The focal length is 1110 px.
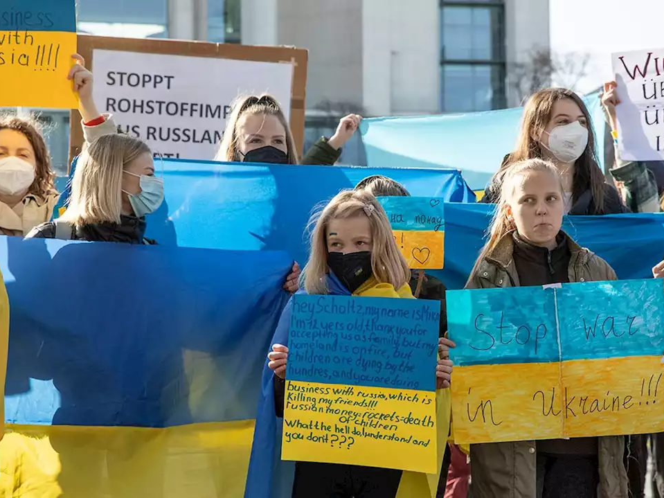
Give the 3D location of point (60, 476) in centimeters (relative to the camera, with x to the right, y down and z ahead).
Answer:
(-99, 83, 404)

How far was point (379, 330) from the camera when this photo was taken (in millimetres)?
3447

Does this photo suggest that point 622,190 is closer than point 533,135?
No

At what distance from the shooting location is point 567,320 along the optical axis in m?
3.65

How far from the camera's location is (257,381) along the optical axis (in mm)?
4201

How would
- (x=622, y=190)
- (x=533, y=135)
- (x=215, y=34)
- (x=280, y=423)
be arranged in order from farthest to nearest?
1. (x=215, y=34)
2. (x=622, y=190)
3. (x=533, y=135)
4. (x=280, y=423)

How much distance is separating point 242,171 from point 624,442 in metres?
2.04

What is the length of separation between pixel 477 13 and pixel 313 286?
17.4 meters

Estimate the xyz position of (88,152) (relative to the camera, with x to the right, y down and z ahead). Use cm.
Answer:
(-93, -37, 426)

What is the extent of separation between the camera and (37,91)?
16.0 ft

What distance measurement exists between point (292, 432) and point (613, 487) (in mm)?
1081

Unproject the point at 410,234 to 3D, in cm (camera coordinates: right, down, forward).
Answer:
(31, -6, 438)

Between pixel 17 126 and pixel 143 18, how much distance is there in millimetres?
13277

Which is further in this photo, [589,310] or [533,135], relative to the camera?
[533,135]

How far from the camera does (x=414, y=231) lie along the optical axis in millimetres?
4377

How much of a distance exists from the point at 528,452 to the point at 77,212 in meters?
1.88

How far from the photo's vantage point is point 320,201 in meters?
4.86

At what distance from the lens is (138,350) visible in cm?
411

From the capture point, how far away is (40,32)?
494 cm

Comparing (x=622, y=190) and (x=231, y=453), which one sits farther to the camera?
(x=622, y=190)

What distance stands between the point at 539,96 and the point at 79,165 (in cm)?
188

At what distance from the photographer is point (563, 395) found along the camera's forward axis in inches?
143

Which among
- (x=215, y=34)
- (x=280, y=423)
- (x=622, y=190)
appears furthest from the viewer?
(x=215, y=34)
